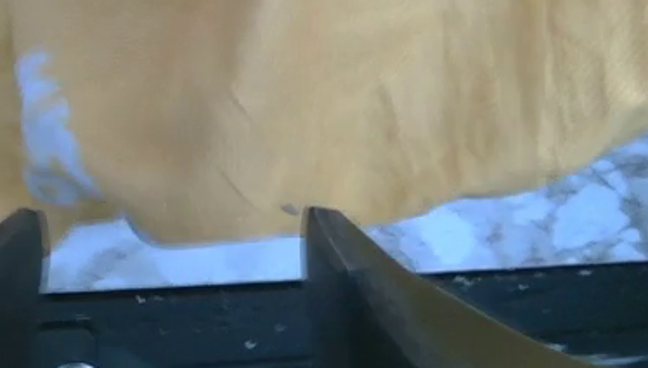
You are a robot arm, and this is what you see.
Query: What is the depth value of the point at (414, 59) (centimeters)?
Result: Approximately 25.4 centimeters.
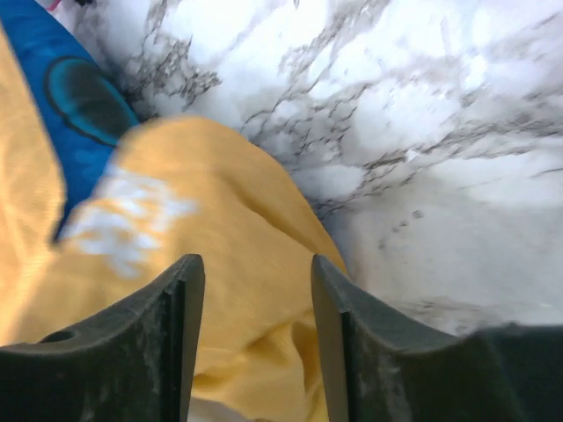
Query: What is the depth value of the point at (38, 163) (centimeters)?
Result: Approximately 23.2 centimeters.
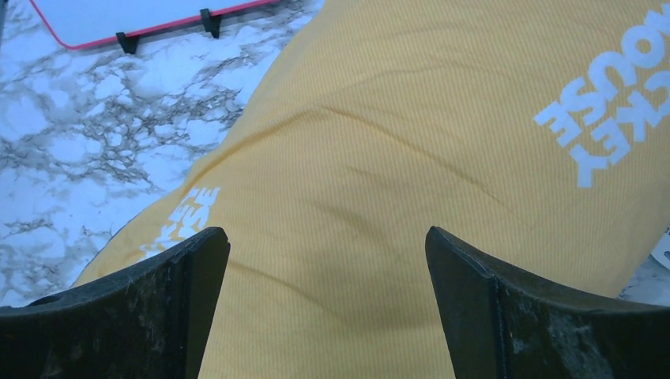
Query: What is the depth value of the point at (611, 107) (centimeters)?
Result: Approximately 20.6 centimeters.
